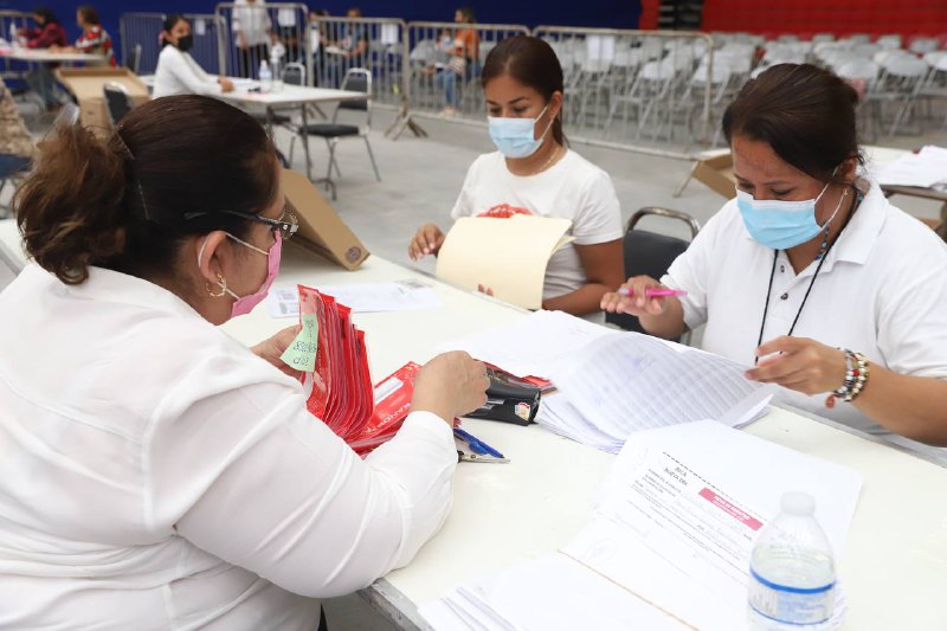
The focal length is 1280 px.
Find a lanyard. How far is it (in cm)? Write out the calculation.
Pixel: (810, 283)
Edges: (753, 364), (862, 195)
Span in pixels = √((862 - 753)² + (364 - 195)²) = 201 px
Physical span ≈ 27.3 cm
Distance from the camera = focal length × physical span / span in pixels = 1280 × 27.3 / 201 = 173.9 cm
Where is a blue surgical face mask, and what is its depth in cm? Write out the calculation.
Pixel: (781, 219)
Edges: (740, 214), (831, 221)
Span in pixels = √((831 - 740)² + (221 - 214)²) = 91 px
Physical span ≈ 12.5 cm
Distance from the camera = focal length × physical span / span in pixels = 1280 × 12.5 / 91 = 175.8 cm
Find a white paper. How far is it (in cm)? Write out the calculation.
Pixel: (703, 515)
Edges: (564, 551), (859, 475)
Span in pixels = √((859 - 564)² + (551 - 475)²) = 305 px
Physical span ≈ 33.4 cm
Distance from the camera = focal length × physical span / span in pixels = 1280 × 33.4 / 305 = 140.2 cm
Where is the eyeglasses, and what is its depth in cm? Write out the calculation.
Pixel: (275, 224)
Edges: (185, 213), (298, 225)
Span in pixels = √((298 - 185)² + (225 - 213)²) = 114 px
Physical span ≈ 12.7 cm
Distance from the camera = focal length × physical span / span in pixels = 1280 × 12.7 / 114 = 142.6 cm
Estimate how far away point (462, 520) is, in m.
1.427
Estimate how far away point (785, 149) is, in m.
1.692
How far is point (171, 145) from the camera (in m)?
1.303
